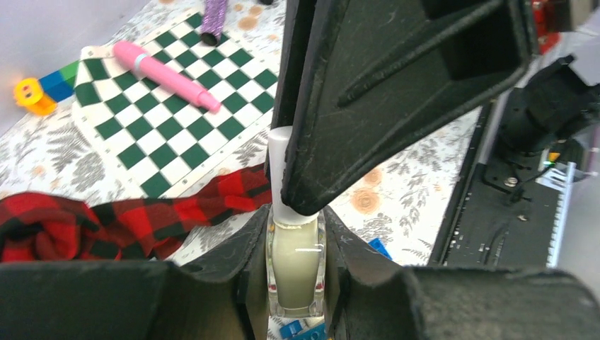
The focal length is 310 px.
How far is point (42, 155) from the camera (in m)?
0.497
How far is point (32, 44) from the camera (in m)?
0.515
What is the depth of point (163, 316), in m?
0.038
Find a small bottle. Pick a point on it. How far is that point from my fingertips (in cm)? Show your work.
Where the fingertips would meet: pixel (296, 211), depth ~ 14.9 cm
Small bottle: pixel (294, 229), depth ~ 10.5 cm
Ahead = object depth - fingertip depth = 10.5 - 14.9 = -4.4 cm
Right of the fingertips ~ 0.0 cm
Down from the fingertips ~ 0.1 cm
Distance = sqrt(ahead**2 + right**2 + down**2) = sqrt((-4.4)**2 + 0.0**2 + 0.1**2) = 4.4 cm
